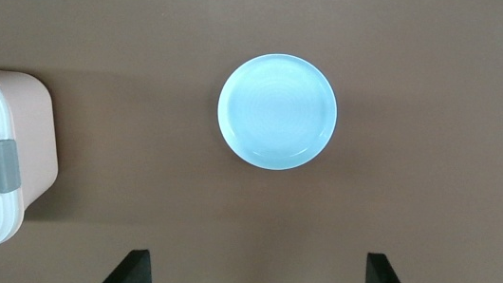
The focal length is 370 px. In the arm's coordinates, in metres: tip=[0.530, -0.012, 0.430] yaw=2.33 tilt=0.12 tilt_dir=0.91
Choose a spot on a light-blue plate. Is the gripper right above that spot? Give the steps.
Light-blue plate: pixel (276, 102)
Spot straight below the gripper: (271, 103)
Offset right in the picture ≈ 0.007 m
Offset up in the picture ≈ 0.002 m
Picture right, in the arm's axes = (cos(yaw), sin(yaw)) = (cos(2.33), sin(2.33)) = (-0.688, 0.725)
Picture up, in the arm's axes = (-sin(yaw), cos(yaw)) = (-0.725, -0.688)
Move = offset right · picture right + offset up · picture up = 0.007 · (-0.688, 0.725) + 0.002 · (-0.725, -0.688) = (-0.006, 0.004) m
Goal = tip + move = (0.530, -0.012) + (-0.006, 0.004) = (0.524, -0.008) m
Length of the move = √((-0.006)² + 0.004²) = 0.007 m
Lined up (within 0.02 m)? 0.007 < 0.02, so yes
